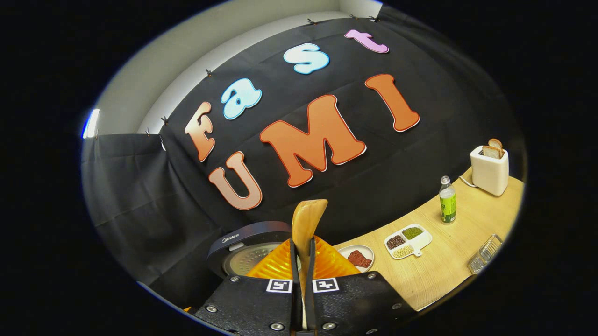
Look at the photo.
**Question:** Which is the more distant of the spoon handle at (x=306, y=224) and the small plate at (x=357, y=257)?
**Answer:** small plate

**Question:** What's the depth of the cooker lid at (x=247, y=251) in this frame in centimeters? Round it. Just the number.
**Answer:** 20

**Question:** Is the point at (x=219, y=207) less than 39 centimeters out from the lens? Write 1 for yes and 0 for no.
**Answer:** 0

**Question:** depth of the point at (x=413, y=219)
Measure in centimeters. Round it. Just the number.
**Answer:** 48

